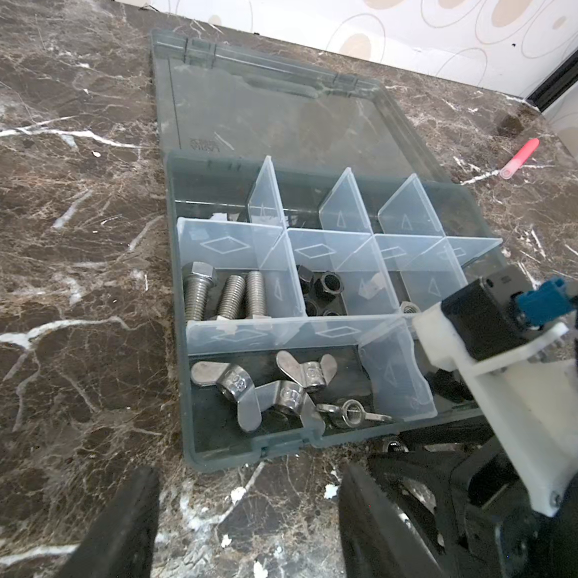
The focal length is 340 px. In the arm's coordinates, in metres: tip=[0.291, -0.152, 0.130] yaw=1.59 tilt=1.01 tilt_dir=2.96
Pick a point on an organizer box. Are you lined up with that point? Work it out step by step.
Organizer box: pixel (240, 455)
Going straight down, the gripper lands at: (183, 493)
Offset right in the image ≈ 0.019 m
Offset up in the image ≈ 0.015 m
Image right, in the arm's axes = (cos(yaw), sin(yaw)) = (cos(1.59), sin(1.59)) = (-0.019, 1.000)
Image up, in the arm's axes = (-sin(yaw), cos(yaw)) = (-1.000, -0.019)
Move = offset right × image right + offset up × image up = 0.019 × (-0.019, 1.000) + 0.015 × (-1.000, -0.019) = (-0.015, 0.019) m
New position = tip + move = (0.291, -0.152) + (-0.015, 0.019) = (0.276, -0.133) m
Length of the move = √((-0.015)² + 0.019²) = 0.024 m
Lined up (within 0.02 m)? 0.024 ≥ 0.02, so no
